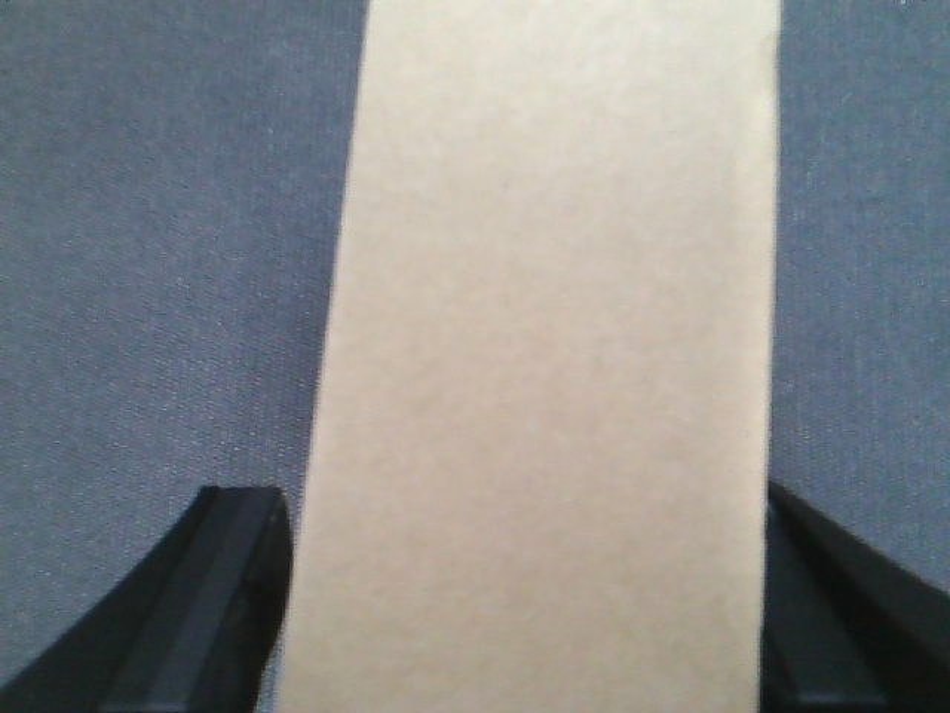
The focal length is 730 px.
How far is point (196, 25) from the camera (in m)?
0.264
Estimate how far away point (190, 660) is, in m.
0.069
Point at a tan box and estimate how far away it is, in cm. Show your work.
Position in the image: (549, 358)
Endpoints: (325, 349), (769, 364)
Apparent span = √((769 - 325)² + (364 - 349)²) = 444 px
Physical span ≈ 4.5 cm
Distance from the camera = focal length · physical span / apparent span = 730 · 4.5 / 444 = 7.4 cm
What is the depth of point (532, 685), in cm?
6.9
